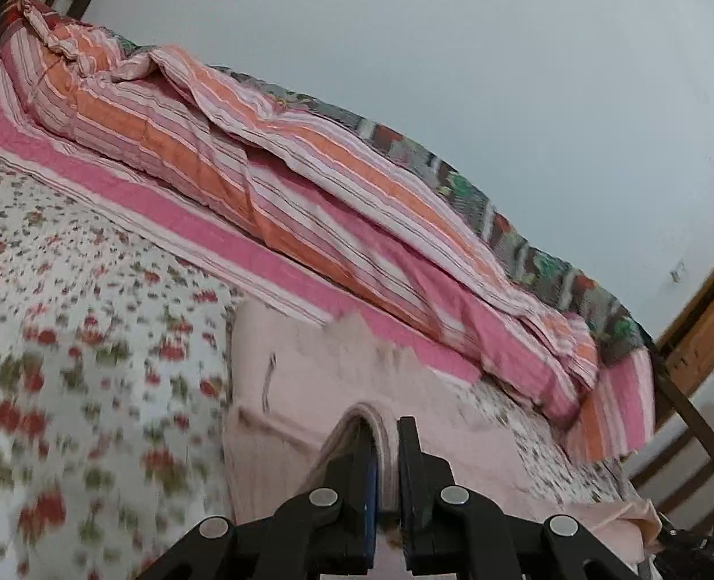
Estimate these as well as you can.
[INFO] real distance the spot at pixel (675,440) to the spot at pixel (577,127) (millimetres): 840
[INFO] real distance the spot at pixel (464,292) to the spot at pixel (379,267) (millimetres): 149
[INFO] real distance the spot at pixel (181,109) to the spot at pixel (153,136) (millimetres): 55
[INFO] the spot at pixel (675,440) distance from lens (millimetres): 548
